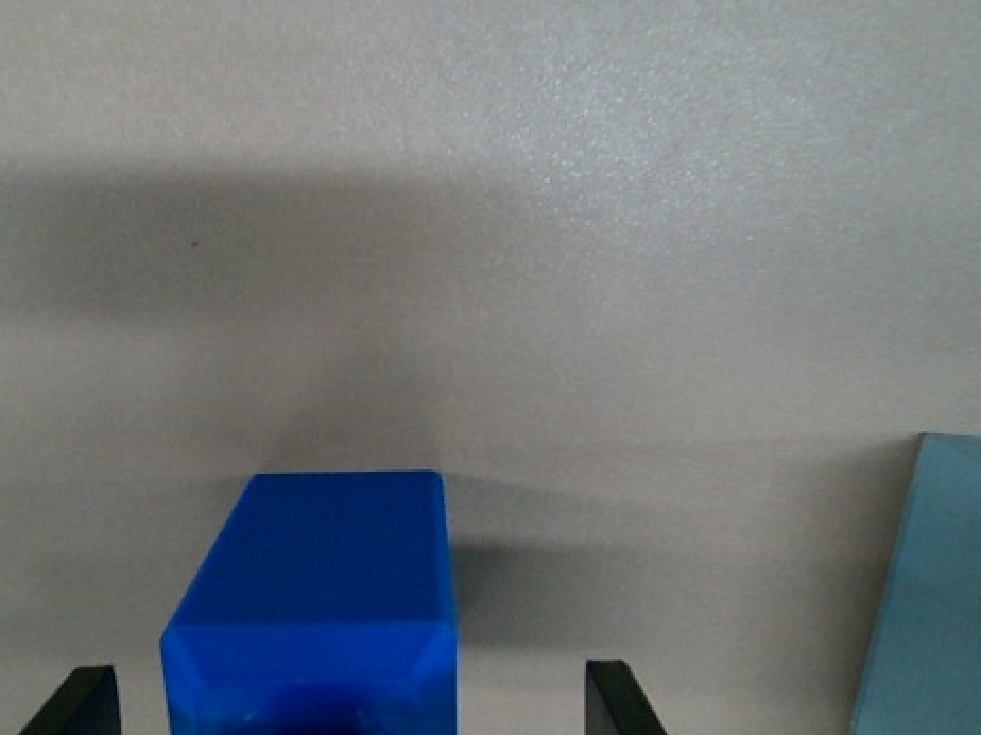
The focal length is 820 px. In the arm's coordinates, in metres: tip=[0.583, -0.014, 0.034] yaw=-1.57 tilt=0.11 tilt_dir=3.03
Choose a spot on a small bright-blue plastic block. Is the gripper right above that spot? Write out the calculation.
Small bright-blue plastic block: at (308, 644)
Going straight down, the gripper lands at: (359, 660)
Error right in the picture: about -0.005 m
Error up in the picture: about 0.020 m
Picture right, in the arm's axes = (cos(yaw), sin(yaw)) = (cos(-1.57), sin(-1.57)) = (0.001, -1.000)
Picture up, in the arm's axes = (-sin(yaw), cos(yaw)) = (1.000, 0.001)
Move = error right * picture right + error up * picture up = -0.005 * (0.001, -1.000) + 0.020 * (1.000, 0.001) = (0.020, 0.005) m
New position = tip + move = (0.583, -0.014) + (0.020, 0.005) = (0.603, -0.009) m
Length of the move = sqrt(0.020^2 + 0.005^2) = 0.021 m
Lined up (within 0.02 m)? 0.021 >= 0.02, so no
